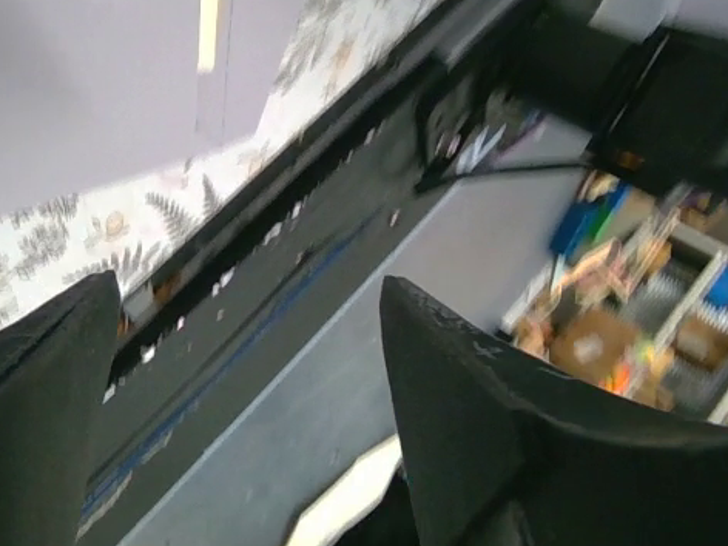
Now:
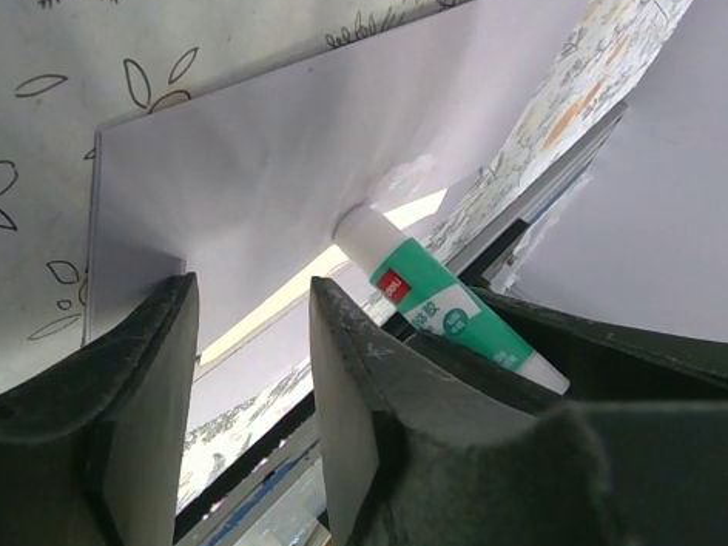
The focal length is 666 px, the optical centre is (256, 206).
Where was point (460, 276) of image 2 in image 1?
[520, 5]
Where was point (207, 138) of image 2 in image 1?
out of view
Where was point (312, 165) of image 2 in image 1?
out of view
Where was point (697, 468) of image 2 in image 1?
on the gripper
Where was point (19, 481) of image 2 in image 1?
on the gripper
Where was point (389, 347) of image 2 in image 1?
on the gripper
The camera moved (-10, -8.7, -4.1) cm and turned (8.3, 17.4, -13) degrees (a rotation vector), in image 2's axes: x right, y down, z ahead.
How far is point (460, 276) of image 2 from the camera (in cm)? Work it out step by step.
Same point in image 1: (520, 5)
Lens distortion: small
With the camera's turn undone = (520, 5) rotated by (-8.3, -17.4, 13) degrees = (326, 153)
Shift in x = 326 - 460 = -134 px
Pixels from centre = 326 - 256 = 70 px
Depth = (focal length · move right - pixels from centre · move ahead) / shift = (666 · (-10) - 70 · (-4.1)) / (-134) = (-6660 - (-287)) / (-134) = -6373 / (-134) = 47.6 cm
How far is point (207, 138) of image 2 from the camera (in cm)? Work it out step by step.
Same point in image 1: out of view, so can't triangulate
Depth by eye ≈ 12.2 cm
